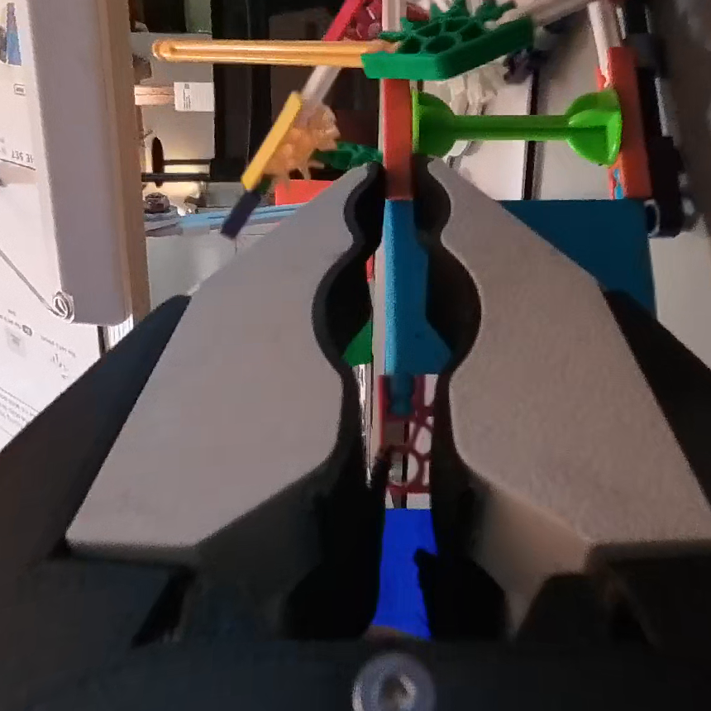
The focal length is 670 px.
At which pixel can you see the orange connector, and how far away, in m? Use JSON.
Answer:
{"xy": [397, 136], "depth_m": 0.136}

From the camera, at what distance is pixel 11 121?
28.9cm

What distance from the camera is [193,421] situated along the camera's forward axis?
3.13 inches

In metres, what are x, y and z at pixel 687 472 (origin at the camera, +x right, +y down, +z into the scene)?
(0.035, 0.011, 0.071)

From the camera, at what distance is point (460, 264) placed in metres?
0.099

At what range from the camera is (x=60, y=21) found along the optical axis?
0.734 feet

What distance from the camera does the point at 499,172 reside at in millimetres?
261

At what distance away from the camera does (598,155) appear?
14.6cm

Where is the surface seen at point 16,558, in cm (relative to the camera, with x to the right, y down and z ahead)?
(-3.1, 1.8, 6.9)

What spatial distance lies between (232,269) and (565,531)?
5.9 centimetres

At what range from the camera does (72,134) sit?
243mm

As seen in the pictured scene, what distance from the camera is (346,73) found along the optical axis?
1304 mm
